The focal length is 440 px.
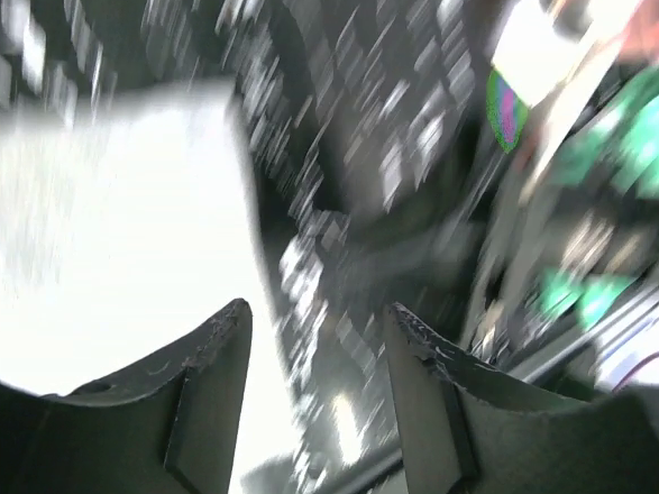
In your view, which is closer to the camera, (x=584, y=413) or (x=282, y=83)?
(x=584, y=413)

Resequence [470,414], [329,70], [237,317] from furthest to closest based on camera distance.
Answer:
[329,70]
[237,317]
[470,414]

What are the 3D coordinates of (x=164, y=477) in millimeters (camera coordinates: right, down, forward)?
(-26, 37, 68)

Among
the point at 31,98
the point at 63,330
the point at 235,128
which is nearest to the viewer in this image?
the point at 31,98

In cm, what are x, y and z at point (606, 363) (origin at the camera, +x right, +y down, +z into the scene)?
(40.0, 16.8, 62.6)

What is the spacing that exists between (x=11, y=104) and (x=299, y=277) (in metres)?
0.190

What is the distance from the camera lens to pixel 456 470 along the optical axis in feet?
0.229

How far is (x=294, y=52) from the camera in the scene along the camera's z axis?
28.4cm

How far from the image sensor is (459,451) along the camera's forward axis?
0.068 metres

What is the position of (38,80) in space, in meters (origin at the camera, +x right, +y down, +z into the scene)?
(-0.142, -0.081, 0.211)

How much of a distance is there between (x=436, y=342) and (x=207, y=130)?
0.203 metres

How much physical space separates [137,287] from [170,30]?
145 mm

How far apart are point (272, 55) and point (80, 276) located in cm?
17.4

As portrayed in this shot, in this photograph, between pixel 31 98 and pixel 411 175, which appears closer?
pixel 31 98

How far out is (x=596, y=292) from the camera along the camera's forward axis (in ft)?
1.694

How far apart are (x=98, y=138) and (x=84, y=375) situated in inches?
5.16

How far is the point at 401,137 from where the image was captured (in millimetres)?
346

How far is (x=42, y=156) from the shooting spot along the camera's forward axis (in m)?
0.216

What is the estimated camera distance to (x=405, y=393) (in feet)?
0.365

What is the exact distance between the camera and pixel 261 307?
297 mm

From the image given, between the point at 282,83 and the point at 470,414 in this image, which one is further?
the point at 282,83

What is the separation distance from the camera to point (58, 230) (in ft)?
0.739
